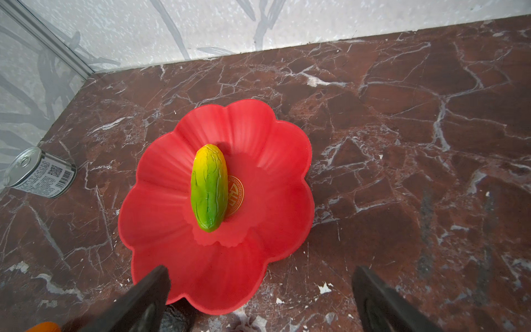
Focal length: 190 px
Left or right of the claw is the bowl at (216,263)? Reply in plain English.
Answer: That's left.
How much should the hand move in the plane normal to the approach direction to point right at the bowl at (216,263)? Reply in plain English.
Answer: It's 1.9 inches left and 4.2 inches down.
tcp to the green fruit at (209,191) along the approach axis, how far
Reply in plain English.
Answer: The green fruit at (209,191): 5.2 inches.
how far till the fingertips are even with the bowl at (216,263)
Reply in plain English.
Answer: 3.5 inches along the approach axis.
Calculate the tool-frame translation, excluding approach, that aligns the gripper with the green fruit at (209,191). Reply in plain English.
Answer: Move 2.3 inches left and 1.6 inches down.
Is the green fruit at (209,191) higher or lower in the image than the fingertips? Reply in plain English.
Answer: The green fruit at (209,191) is higher in the image.
